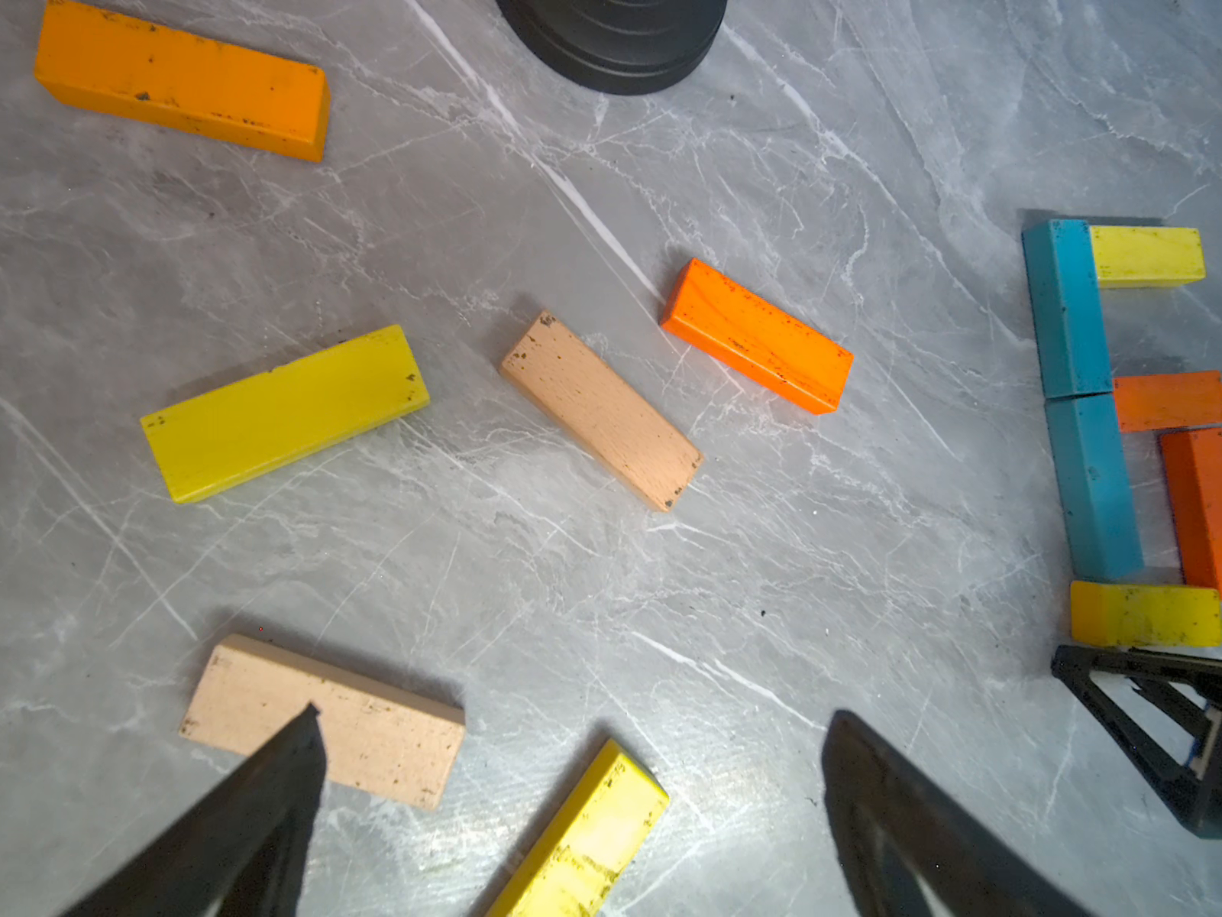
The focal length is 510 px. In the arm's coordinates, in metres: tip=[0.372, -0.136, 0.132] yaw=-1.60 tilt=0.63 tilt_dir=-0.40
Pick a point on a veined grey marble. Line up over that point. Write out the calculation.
Veined grey marble: at (893, 555)
Spot straight below the gripper: (506, 617)
Error right in the image ≈ 0.191 m
Error up in the image ≈ 0.019 m
Image right, in the arm's axes = (cos(yaw), sin(yaw)) = (cos(-1.60), sin(-1.60)) = (-0.029, -1.000)
Image up, in the arm's axes = (-sin(yaw), cos(yaw)) = (1.000, -0.029)
Move = error right × image right + error up × image up = 0.191 × (-0.029, -1.000) + 0.019 × (1.000, -0.029) = (0.013, -0.192) m
Target = tip + move = (0.372, -0.136) + (0.013, -0.192) = (0.385, -0.328) m
Length of the move = √(0.013² + (-0.192)²) = 0.192 m
Lined up already (within 0.02 m)? 0.192 ≥ 0.02, so no
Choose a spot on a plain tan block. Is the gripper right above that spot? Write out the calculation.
Plain tan block: at (370, 739)
Spot straight below the gripper: (506, 617)
Error right in the image ≈ -0.048 m
Error up in the image ≈ -0.034 m
Image right, in the arm's axes = (cos(yaw), sin(yaw)) = (cos(-1.60), sin(-1.60)) = (-0.029, -1.000)
Image up, in the arm's axes = (-sin(yaw), cos(yaw)) = (1.000, -0.029)
Move = error right × image right + error up × image up = -0.048 × (-0.029, -1.000) + (-0.034) × (1.000, -0.029) = (-0.033, 0.049) m
Target = tip + move = (0.372, -0.136) + (-0.033, 0.049) = (0.339, -0.087) m
Length of the move = √((-0.033)² + 0.049²) = 0.059 m
Lined up (within 0.02 m)? 0.059 ≥ 0.02, so no
